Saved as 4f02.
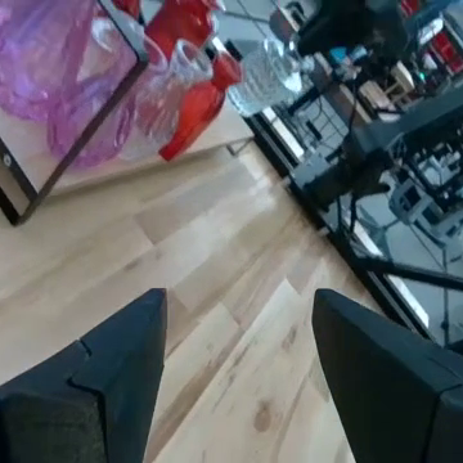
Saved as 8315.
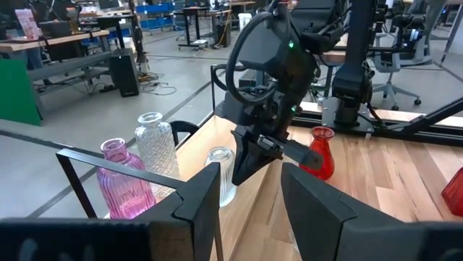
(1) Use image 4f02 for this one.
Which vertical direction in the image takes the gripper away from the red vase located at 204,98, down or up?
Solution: down
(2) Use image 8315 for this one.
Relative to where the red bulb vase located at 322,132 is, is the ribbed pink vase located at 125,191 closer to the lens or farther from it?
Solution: closer
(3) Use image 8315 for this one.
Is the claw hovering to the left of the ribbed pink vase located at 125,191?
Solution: no
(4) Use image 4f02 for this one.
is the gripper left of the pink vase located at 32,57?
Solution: no
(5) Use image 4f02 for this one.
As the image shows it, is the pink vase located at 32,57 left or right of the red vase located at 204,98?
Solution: left
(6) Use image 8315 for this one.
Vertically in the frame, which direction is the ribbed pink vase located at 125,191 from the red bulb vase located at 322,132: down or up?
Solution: down
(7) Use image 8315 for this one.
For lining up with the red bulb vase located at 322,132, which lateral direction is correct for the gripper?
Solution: right
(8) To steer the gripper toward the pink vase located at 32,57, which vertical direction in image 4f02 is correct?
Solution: up
